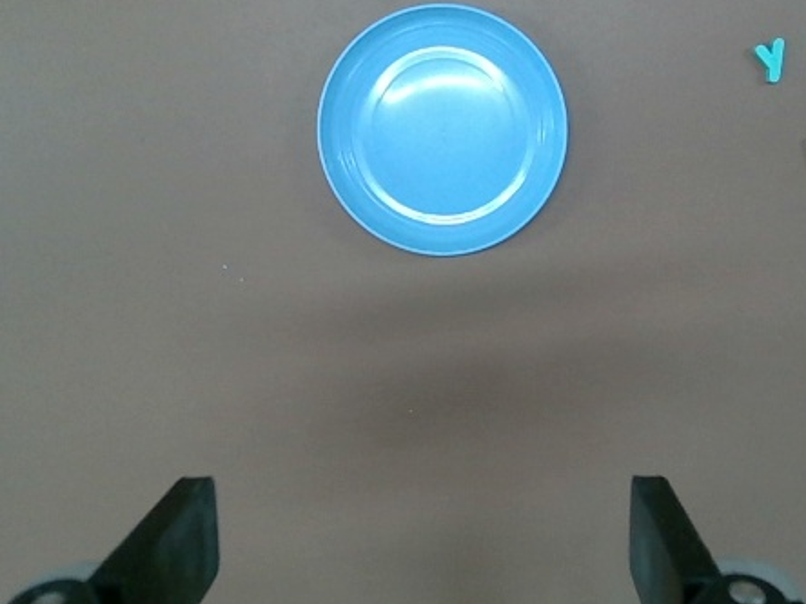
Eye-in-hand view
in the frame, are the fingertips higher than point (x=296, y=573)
Yes.
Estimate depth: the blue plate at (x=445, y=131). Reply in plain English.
The distance from the camera to the blue plate at (x=445, y=131) is 0.570 meters.
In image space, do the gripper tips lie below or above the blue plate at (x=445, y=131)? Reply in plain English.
In the image, the gripper tips are below the blue plate at (x=445, y=131).
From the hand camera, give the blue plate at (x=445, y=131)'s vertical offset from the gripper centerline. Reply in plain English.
In the tool frame, the up-or-down offset from the tool line to the blue plate at (x=445, y=131) is 0.104 meters up.
